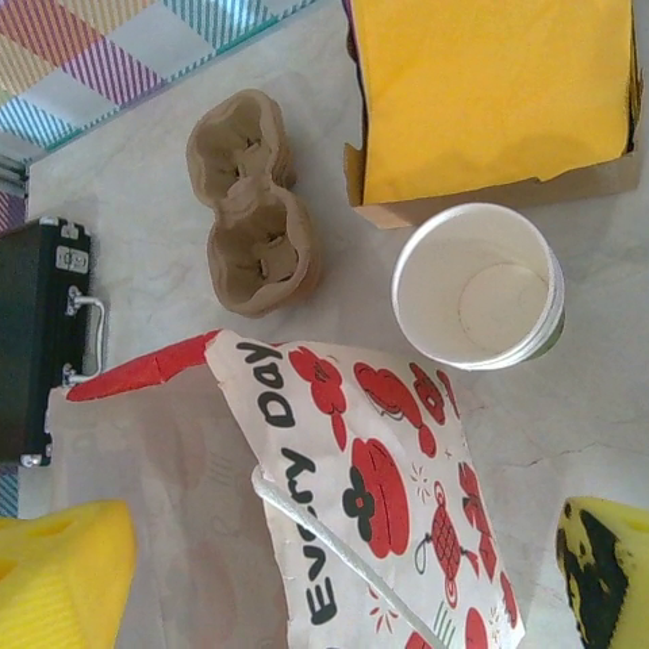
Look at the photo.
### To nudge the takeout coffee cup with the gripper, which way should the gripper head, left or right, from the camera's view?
right

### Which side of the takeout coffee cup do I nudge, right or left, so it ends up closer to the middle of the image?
right

